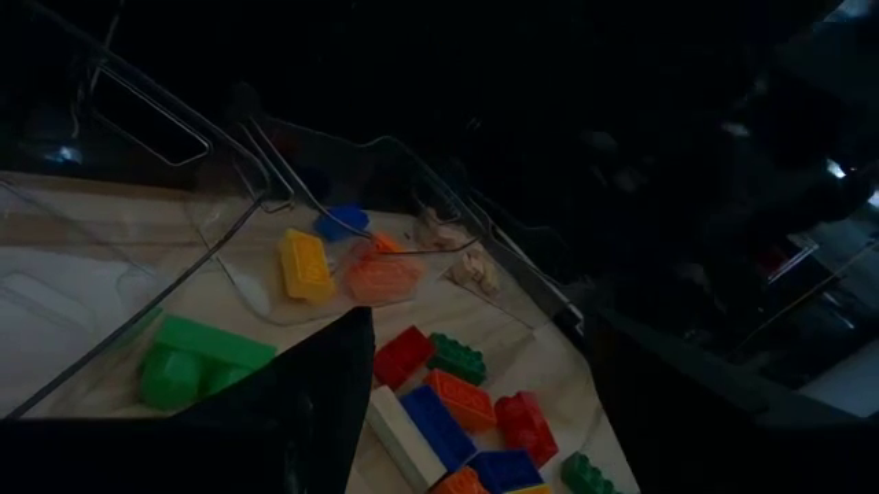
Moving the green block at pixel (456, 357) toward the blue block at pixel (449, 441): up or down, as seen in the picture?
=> down
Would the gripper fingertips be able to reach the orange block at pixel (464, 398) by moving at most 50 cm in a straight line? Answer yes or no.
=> Yes
